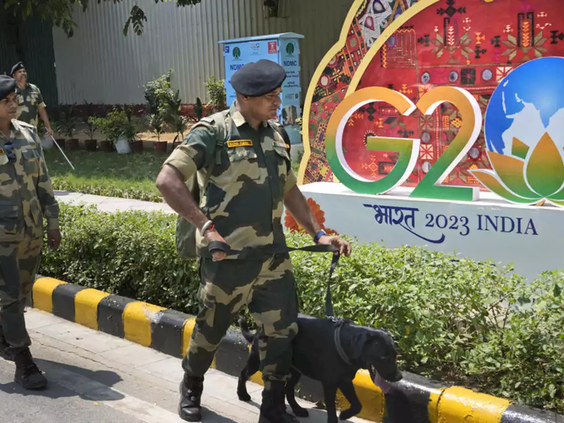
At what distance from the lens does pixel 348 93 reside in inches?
260

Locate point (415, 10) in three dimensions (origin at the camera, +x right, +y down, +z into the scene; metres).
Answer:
(1.04, -1.58, 6.08)

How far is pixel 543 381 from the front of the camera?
3.55 meters

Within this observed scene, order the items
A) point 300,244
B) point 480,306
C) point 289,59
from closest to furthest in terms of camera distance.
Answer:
point 480,306 → point 300,244 → point 289,59

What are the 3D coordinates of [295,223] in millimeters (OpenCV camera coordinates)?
(120, 104, 6738)

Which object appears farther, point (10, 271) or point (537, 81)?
point (537, 81)

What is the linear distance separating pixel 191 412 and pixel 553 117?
321 centimetres

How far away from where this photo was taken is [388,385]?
11.4 feet

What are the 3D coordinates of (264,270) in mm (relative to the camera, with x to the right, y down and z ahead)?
(-81, 276, 3637)

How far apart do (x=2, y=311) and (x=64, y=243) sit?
1716mm

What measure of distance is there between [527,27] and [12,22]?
17.8 m

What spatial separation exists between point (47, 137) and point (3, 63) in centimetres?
632

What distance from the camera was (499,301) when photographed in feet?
13.3

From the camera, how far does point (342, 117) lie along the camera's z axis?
653 cm

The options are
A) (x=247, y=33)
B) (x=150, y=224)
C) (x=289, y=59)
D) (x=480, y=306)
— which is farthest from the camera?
(x=247, y=33)

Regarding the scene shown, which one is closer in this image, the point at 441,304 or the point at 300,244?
the point at 441,304

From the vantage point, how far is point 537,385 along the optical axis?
3579mm

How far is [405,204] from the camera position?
6.14 metres

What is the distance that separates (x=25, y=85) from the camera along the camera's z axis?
10393 mm

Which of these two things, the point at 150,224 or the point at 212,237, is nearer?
the point at 212,237

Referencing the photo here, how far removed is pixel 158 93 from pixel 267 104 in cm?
1154

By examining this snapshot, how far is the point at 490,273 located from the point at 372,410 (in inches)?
40.6

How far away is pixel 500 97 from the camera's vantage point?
5605 millimetres
